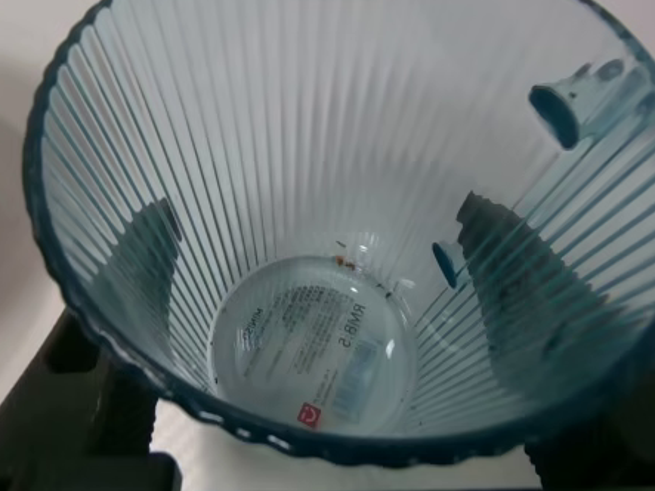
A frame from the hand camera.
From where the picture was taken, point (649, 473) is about 7.0 centimetres away.
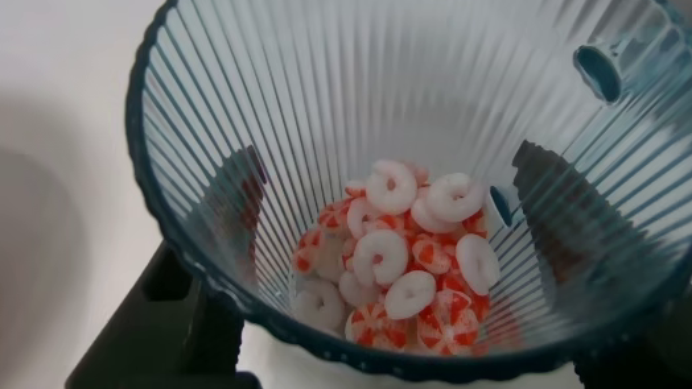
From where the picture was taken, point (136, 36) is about 22.2 centimetres away.
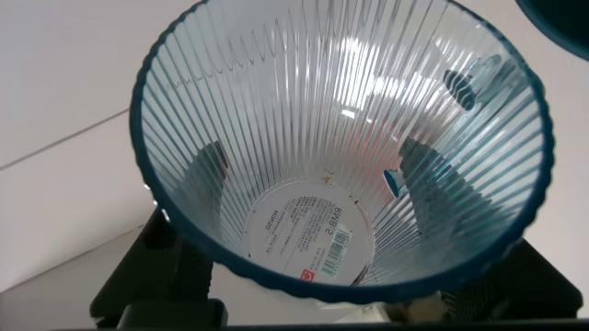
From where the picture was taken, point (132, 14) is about 38.0 centimetres away.
